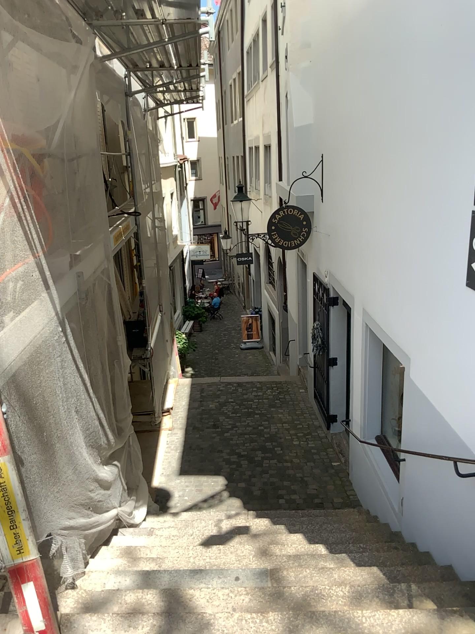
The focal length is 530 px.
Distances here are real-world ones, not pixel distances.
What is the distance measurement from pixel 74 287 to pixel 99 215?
119cm

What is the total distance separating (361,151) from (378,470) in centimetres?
287

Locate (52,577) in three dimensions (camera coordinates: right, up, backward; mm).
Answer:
(-887, -1244, -2504)

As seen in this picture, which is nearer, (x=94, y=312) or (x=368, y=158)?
(x=94, y=312)

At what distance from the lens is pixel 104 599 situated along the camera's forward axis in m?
2.89

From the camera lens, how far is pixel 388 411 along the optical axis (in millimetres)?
4434

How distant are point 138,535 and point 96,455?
3.09 feet

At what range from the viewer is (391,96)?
3840 millimetres

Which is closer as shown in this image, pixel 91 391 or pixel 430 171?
pixel 430 171

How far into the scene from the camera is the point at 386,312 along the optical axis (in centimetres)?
431

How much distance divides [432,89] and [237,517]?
3765mm

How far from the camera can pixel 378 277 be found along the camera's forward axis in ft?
14.6

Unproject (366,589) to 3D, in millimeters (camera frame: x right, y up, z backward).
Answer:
(695, -1492, -2867)

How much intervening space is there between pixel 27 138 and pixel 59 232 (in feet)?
2.22

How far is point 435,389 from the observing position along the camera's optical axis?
3.35 meters

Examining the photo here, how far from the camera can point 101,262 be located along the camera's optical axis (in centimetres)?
448

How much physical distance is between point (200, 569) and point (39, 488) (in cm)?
133

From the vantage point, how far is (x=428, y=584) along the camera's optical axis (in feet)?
9.78

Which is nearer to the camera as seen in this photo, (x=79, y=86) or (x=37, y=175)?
(x=37, y=175)

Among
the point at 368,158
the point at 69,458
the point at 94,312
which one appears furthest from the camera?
the point at 368,158

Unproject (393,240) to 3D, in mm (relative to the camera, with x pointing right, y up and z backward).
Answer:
(1174, 567, -3992)

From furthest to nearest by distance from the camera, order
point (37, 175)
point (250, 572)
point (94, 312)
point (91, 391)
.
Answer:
point (94, 312) > point (91, 391) > point (250, 572) > point (37, 175)

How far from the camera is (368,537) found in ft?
13.5
